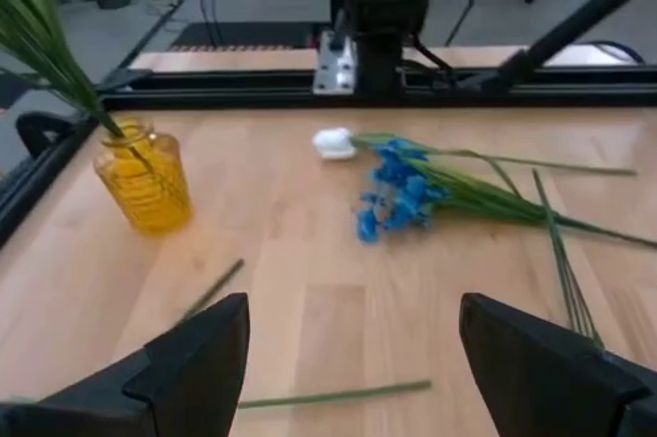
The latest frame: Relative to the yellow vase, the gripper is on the right.
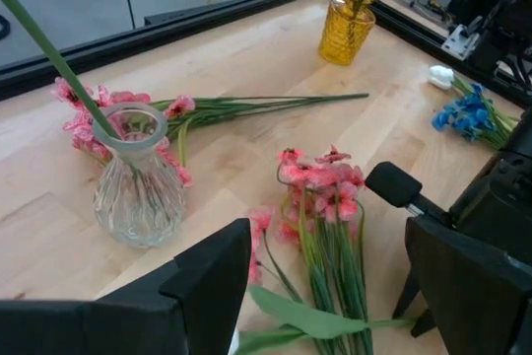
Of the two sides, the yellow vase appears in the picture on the right.
